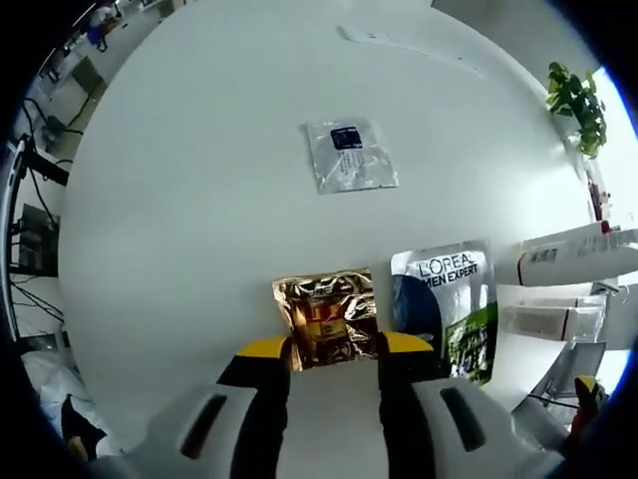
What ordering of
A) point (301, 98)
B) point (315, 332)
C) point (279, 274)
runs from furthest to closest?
point (301, 98) > point (279, 274) > point (315, 332)

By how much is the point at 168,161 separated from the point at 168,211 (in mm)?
48

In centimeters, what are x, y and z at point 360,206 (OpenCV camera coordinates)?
(2.6, -2.4, 14.5)

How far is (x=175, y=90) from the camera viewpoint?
0.495 feet

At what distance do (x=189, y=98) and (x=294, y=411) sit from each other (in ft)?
0.992

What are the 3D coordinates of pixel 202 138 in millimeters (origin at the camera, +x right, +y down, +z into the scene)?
(-103, -87, 144)

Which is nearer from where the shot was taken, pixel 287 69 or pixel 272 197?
pixel 272 197

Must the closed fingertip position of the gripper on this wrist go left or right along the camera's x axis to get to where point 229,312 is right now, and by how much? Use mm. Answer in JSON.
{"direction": "left", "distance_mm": 60}

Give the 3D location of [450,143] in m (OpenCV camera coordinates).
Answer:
(0.127, -0.096, 0.166)

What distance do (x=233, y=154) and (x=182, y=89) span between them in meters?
0.137

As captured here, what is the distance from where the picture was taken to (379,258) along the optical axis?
5.52 inches

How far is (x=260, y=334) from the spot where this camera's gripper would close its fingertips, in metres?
0.041

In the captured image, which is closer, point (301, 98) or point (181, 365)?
point (181, 365)

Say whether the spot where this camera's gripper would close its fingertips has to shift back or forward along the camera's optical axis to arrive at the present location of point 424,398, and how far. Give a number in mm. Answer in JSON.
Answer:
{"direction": "back", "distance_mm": 76}

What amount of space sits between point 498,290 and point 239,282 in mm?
229

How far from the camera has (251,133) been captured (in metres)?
0.148

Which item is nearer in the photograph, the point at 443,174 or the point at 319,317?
the point at 319,317

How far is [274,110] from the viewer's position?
0.502ft

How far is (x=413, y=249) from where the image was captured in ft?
0.471

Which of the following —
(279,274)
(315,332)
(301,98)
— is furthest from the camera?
(301,98)

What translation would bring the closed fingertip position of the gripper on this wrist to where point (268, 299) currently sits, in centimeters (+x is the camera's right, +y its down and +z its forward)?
(-3.3, -1.1, 0.6)

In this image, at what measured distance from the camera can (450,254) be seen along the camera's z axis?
14.5 centimetres

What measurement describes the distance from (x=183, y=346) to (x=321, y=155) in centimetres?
18.0

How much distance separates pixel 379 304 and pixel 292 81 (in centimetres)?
21.0

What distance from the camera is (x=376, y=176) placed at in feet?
0.493

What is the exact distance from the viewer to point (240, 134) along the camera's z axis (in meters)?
0.147

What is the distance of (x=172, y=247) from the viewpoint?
12.8 cm
